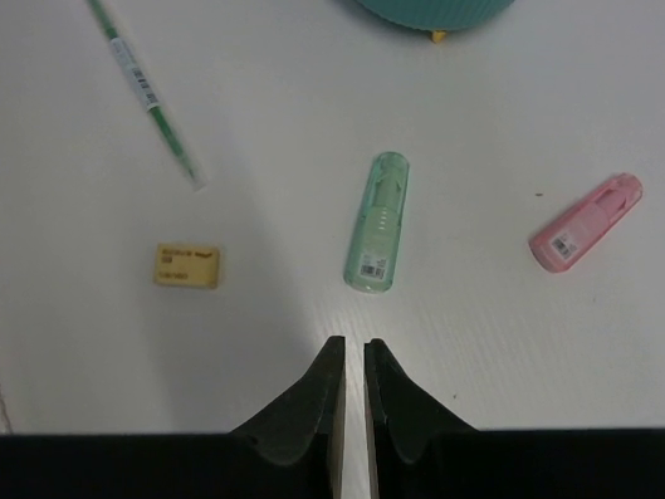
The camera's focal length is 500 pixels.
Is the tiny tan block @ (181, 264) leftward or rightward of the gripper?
left

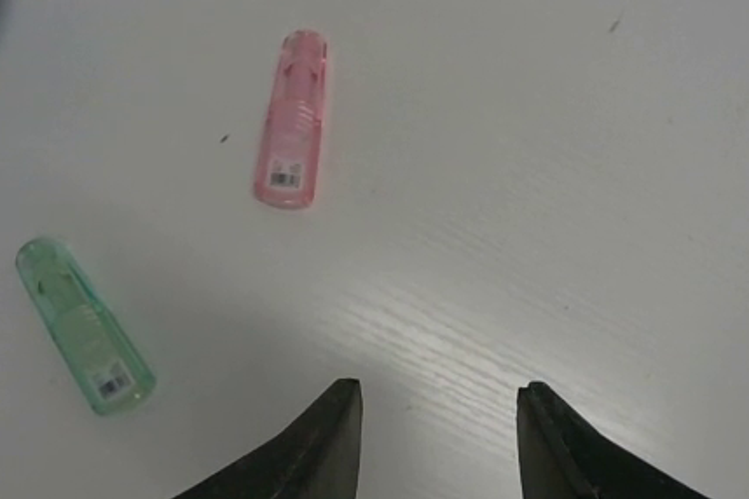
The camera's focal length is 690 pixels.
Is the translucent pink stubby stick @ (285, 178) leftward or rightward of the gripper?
left

